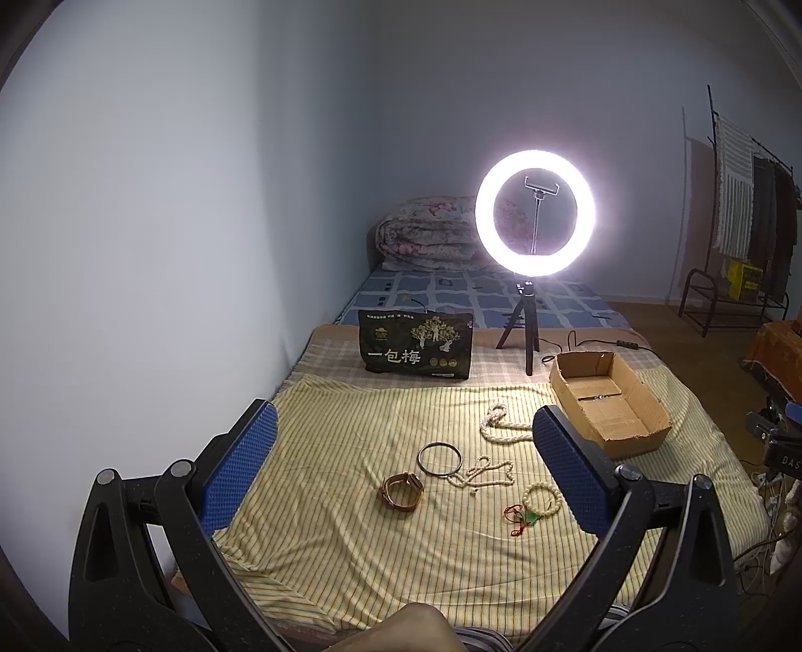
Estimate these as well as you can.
The estimated depth of the brown leather watch at <401, 492> from the camera is 40.1 cm.
The estimated depth of the black snack bag at <416, 351> from the camera is 65.0 cm.
The estimated depth of the striped yellow cloth at <321, 452> from the camera is 46.7 cm.
The estimated depth of the cardboard box at <637, 401> from the camera is 47.4 cm.
The 3D distance between the black snack bag at <416, 351> and the striped yellow cloth at <321, 452> comes to 28.9 cm.
